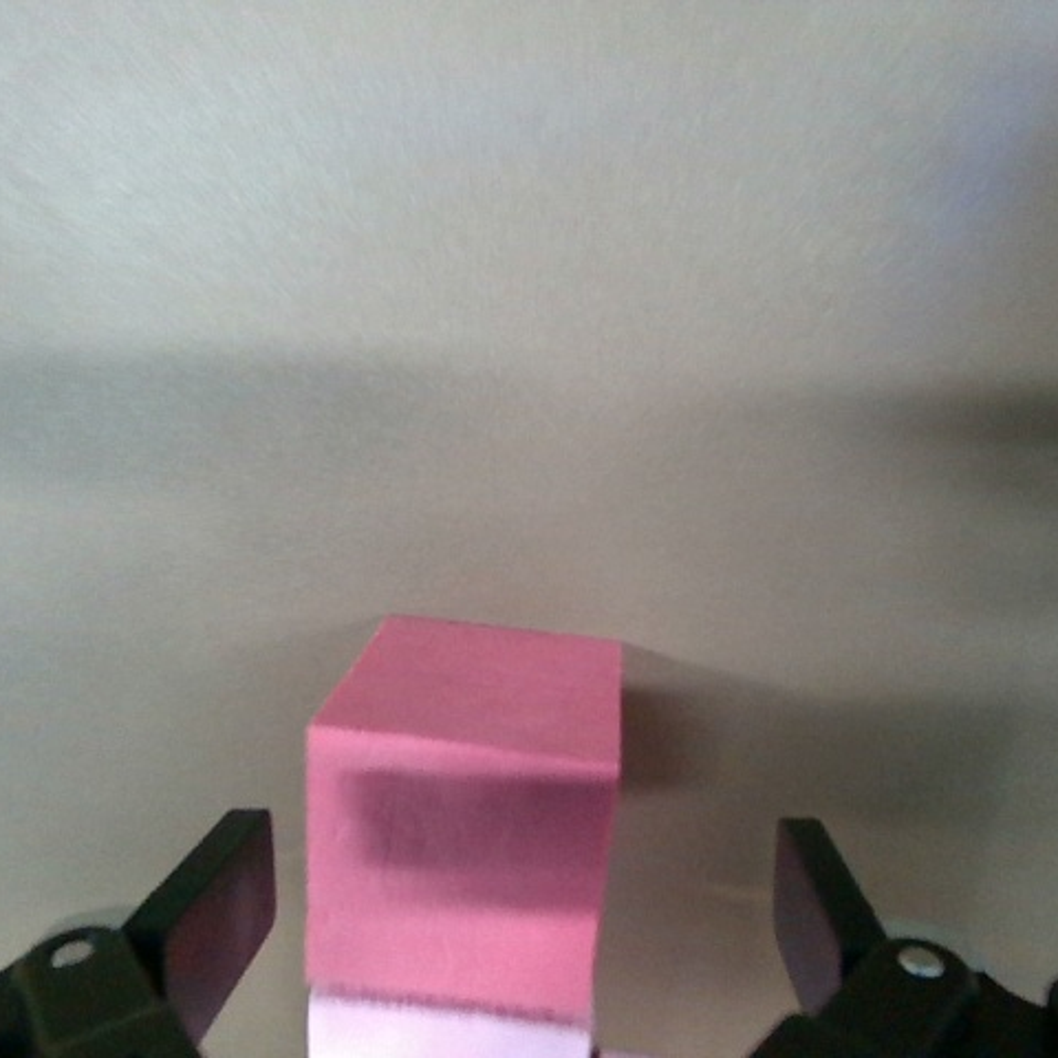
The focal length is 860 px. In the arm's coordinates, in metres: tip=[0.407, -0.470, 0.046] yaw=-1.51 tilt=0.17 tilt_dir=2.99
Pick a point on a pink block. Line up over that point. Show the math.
Pink block: pixel (468, 739)
Going straight down, the gripper lands at: (527, 857)
Error right in the image ≈ -0.011 m
Error up in the image ≈ 0.024 m
Image right, in the arm's axes = (cos(yaw), sin(yaw)) = (cos(-1.51), sin(-1.51)) = (0.061, -0.998)
Image up, in the arm's axes = (-sin(yaw), cos(yaw)) = (0.998, 0.061)
Move = error right * image right + error up * image up = -0.011 * (0.061, -0.998) + 0.024 * (0.998, 0.061) = (0.023, 0.012) m
Target = tip + move = (0.407, -0.470) + (0.023, 0.012) = (0.430, -0.458) m
Distance to move = sqrt(0.023^2 + 0.012^2) = 0.026 m
Lined up to begin with (within 0.02 m)? 0.026 >= 0.02, so no
